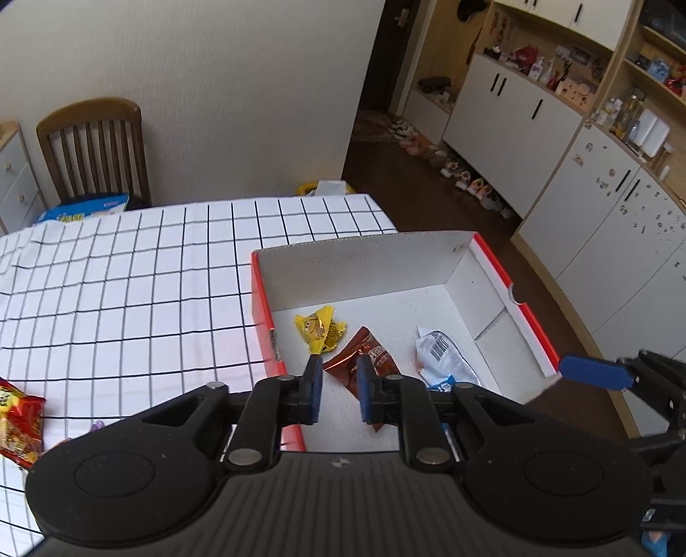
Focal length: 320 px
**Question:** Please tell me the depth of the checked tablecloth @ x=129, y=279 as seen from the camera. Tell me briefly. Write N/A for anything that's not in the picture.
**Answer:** Somewhere near 363 millimeters.

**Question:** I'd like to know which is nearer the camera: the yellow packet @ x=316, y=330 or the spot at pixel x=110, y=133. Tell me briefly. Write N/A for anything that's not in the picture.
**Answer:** The yellow packet @ x=316, y=330, I think.

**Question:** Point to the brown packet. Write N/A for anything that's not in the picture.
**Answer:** x=367, y=343

